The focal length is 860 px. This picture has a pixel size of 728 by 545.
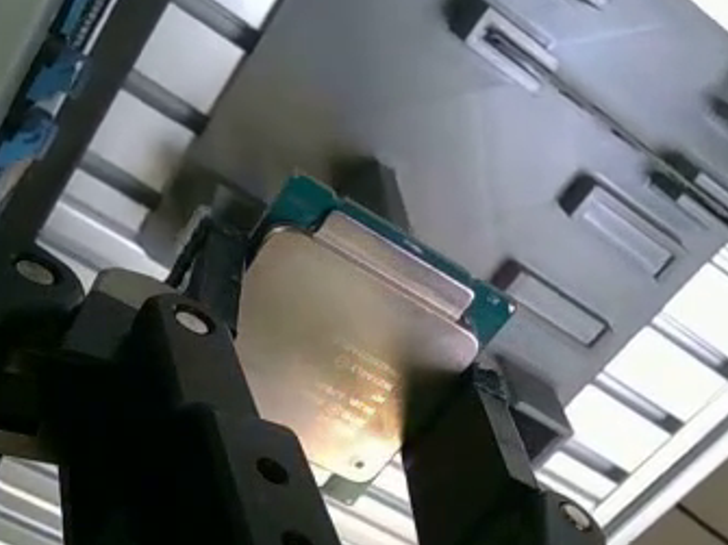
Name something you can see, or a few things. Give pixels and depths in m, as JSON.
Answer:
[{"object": "cpu", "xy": [353, 350], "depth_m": 0.141}]

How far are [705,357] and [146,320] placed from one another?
38.0cm

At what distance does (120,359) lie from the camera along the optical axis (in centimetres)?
9.9

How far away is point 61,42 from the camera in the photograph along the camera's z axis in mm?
202

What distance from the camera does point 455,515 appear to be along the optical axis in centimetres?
13.0

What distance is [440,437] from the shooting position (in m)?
0.14

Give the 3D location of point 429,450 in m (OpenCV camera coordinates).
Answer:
(0.011, 0.031, 0.146)

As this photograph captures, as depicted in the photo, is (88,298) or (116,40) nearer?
(88,298)

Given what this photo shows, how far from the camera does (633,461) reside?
45.5cm

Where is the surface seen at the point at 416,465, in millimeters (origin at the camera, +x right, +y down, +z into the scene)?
(9, 34, 149)

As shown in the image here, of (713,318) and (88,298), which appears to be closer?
(88,298)

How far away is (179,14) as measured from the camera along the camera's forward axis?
337 mm

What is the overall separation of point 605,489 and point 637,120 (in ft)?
0.67

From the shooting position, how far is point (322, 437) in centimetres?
14.6

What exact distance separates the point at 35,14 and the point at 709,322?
1.143 ft

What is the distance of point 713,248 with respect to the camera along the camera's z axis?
39.4 centimetres

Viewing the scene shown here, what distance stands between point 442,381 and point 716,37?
0.27 metres

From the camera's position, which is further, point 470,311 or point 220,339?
point 470,311
